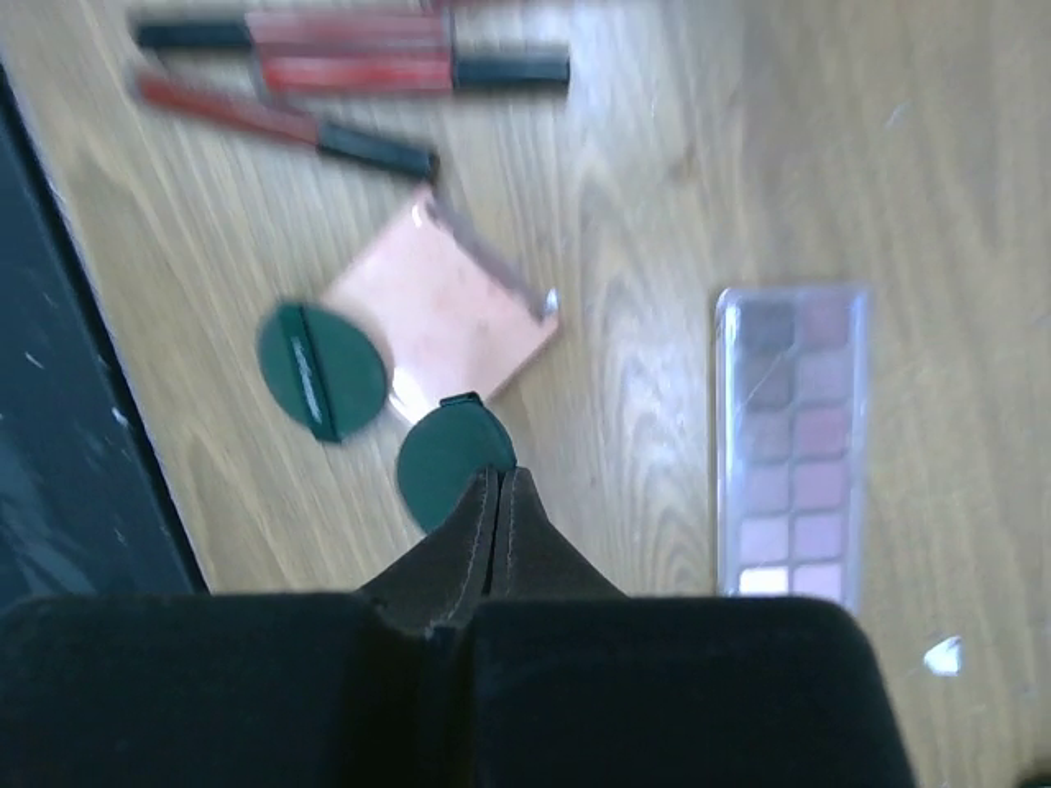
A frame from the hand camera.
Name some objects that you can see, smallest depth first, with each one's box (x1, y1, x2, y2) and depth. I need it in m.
1. red lip gloss tube: [259, 49, 571, 94]; 0.207 m
2. red lip gloss tube: [130, 71, 438, 181]; 0.211 m
3. eyeshadow palette: [716, 286, 869, 611]; 0.232 m

